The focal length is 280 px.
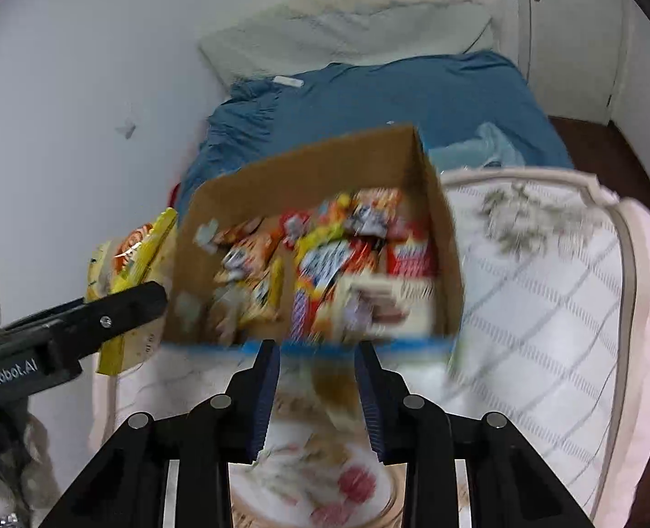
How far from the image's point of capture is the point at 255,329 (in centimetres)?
34.9

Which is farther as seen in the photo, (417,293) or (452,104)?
(452,104)

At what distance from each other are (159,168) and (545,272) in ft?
4.075

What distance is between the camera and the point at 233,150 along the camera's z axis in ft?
3.634

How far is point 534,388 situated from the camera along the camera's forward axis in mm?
194

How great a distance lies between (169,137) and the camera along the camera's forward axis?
101.6cm

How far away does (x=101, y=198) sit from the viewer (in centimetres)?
72.4

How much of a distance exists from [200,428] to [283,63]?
5.154 ft

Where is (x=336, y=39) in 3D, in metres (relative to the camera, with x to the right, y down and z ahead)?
(0.070, -1.087, 1.051)

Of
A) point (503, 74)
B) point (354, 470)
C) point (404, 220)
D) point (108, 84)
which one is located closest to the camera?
point (354, 470)

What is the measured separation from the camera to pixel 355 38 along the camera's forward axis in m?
1.032

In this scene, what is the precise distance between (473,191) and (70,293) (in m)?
1.033

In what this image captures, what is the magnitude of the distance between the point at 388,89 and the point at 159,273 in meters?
1.207

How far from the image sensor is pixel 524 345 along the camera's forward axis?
0.211 m

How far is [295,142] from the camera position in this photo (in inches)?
40.58

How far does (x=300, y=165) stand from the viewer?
358 mm

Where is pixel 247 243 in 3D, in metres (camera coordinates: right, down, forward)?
(-0.113, -0.031, 0.400)

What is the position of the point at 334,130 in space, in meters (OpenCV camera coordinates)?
(0.038, -0.507, 0.997)

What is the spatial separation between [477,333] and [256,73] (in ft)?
5.127

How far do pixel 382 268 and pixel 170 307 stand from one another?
0.278 m

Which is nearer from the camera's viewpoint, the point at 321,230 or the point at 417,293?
the point at 417,293

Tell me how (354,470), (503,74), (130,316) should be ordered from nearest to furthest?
(130,316) → (354,470) → (503,74)
